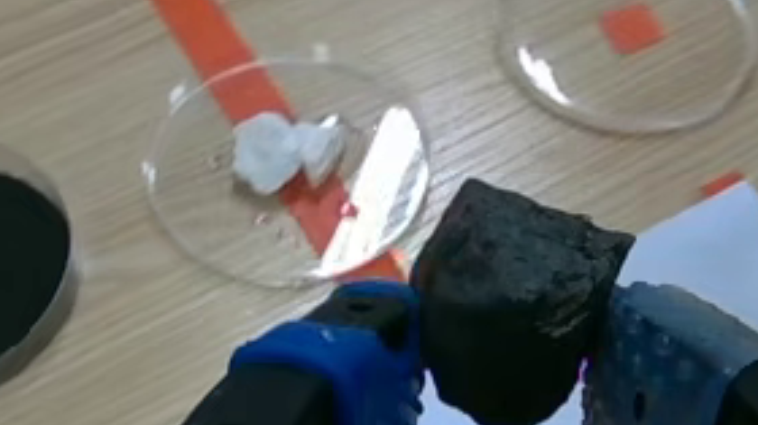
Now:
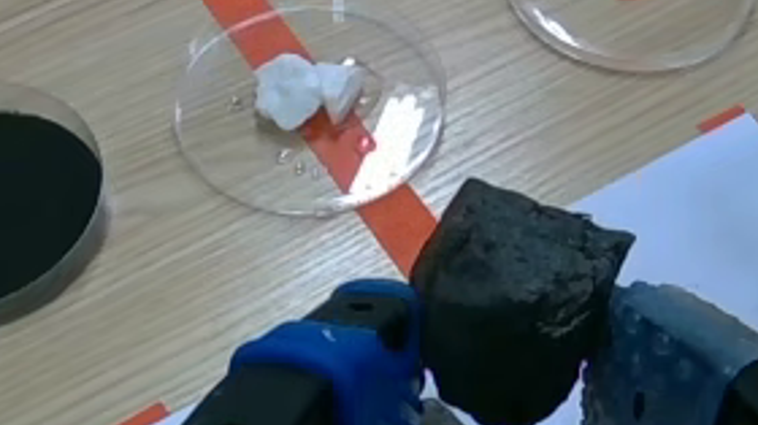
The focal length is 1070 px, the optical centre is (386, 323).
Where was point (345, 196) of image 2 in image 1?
[323, 266]
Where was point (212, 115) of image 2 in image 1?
[188, 175]
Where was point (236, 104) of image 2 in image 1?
[213, 163]
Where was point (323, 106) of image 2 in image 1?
[302, 170]
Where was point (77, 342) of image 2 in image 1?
[40, 420]
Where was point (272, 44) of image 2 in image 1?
[252, 98]
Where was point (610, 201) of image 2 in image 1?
hidden
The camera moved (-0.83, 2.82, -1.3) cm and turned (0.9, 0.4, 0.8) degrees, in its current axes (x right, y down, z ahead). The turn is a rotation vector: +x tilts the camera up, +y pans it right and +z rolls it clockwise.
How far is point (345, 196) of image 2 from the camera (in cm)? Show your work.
Same point in image 1: (323, 266)
Lens distortion: small
Corrected for the turn = (323, 266) rotated by (-0.9, -0.4, -0.8) degrees = (315, 284)
Disparity in y = 284 − 196 = 88 px
Pixels from centre = 284 − 323 = -39 px
Depth = (focal length × move down − pixels from centre × move ahead) / disparity = (1070 × 2.82 − (-39) × (-1.3)) / 88 = (3017.4 − 50.7) / 88 = 2966.7 / 88 = 33.7 cm
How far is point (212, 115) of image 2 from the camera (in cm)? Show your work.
Same point in image 1: (188, 175)
Lens distortion: small
Corrected for the turn = (188, 175) rotated by (-0.9, -0.4, -0.8) degrees = (179, 195)
Disparity in y = 195 − 115 = 80 px
Pixels from centre = 195 − 323 = -128 px
Depth = (focal length × move down − pixels from centre × move ahead) / disparity = (1070 × 2.82 − (-128) × (-1.3)) / 80 = (3017.4 − 166.4) / 80 = 2851 / 80 = 35.6 cm
